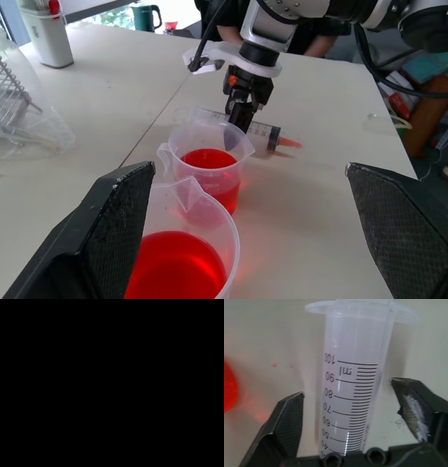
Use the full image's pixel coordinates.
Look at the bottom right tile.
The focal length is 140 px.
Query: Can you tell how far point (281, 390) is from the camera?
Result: 10.9cm.
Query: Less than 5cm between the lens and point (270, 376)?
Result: No.
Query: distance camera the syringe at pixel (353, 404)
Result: 7.9cm.
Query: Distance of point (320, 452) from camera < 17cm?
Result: Yes.
